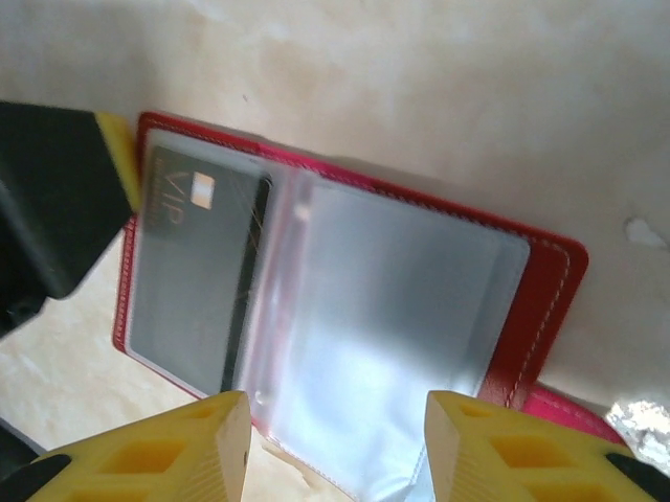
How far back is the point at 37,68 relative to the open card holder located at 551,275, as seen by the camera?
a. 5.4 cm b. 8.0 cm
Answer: b. 8.0 cm
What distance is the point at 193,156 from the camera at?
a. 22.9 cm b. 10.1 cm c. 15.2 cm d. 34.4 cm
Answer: c. 15.2 cm
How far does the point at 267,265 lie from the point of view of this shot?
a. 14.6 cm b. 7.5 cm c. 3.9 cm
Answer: a. 14.6 cm
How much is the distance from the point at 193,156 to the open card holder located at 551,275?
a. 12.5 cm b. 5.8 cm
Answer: a. 12.5 cm
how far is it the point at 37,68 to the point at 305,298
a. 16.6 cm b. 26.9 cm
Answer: a. 16.6 cm
